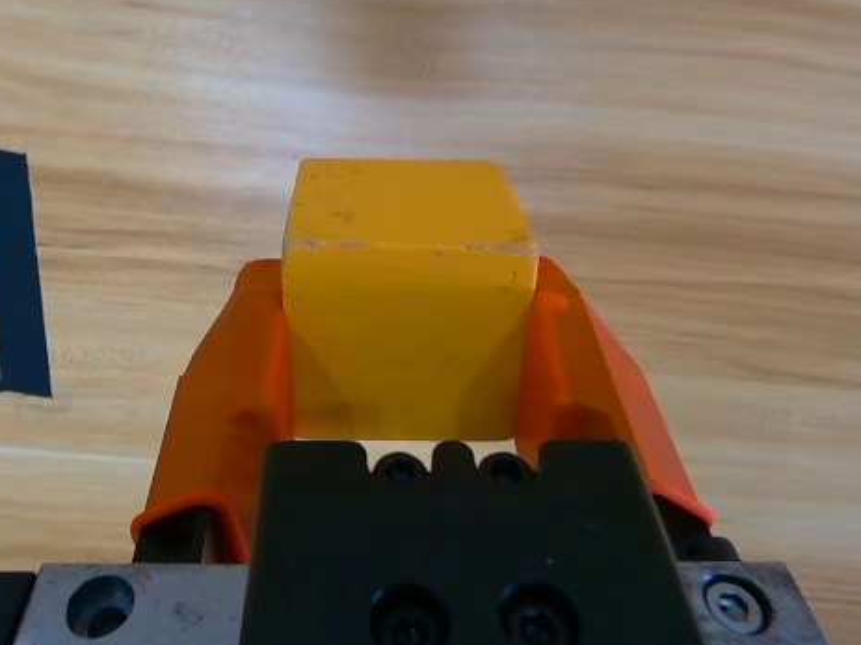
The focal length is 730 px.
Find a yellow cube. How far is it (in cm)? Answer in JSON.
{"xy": [410, 255], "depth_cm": 12.0}
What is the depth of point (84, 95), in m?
0.24
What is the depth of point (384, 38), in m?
0.23
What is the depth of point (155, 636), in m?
0.07
